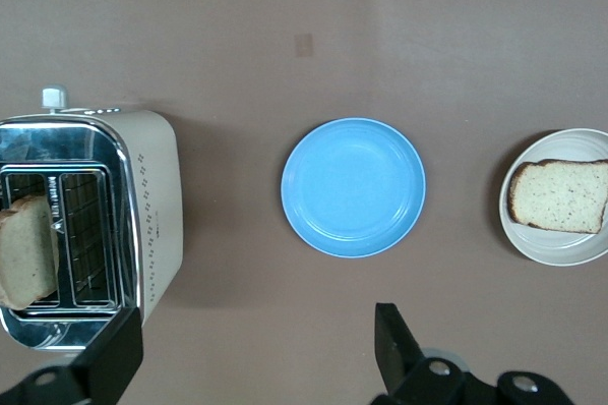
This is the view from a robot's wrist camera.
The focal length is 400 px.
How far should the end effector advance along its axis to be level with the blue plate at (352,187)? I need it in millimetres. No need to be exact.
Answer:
About 395 mm.
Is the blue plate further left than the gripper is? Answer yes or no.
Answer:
No.
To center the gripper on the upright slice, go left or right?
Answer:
Left.
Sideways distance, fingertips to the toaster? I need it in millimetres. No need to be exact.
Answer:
Left by 137 mm.
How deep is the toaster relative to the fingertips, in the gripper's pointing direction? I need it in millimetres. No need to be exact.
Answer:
About 266 mm.
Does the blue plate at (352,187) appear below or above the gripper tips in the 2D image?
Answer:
Above.
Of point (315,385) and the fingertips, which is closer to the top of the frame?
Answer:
The fingertips.
